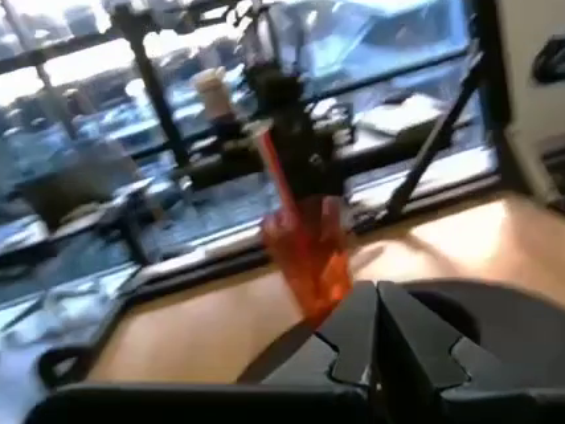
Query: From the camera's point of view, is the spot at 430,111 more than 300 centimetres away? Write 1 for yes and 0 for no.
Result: 0
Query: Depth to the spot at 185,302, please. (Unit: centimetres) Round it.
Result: 74 centimetres
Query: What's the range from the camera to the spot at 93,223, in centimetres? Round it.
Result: 213 centimetres
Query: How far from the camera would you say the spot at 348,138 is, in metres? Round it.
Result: 0.60 metres
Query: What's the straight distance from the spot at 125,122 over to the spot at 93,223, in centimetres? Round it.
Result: 148 centimetres
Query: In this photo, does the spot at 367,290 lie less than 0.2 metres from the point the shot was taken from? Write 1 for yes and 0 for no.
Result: 1
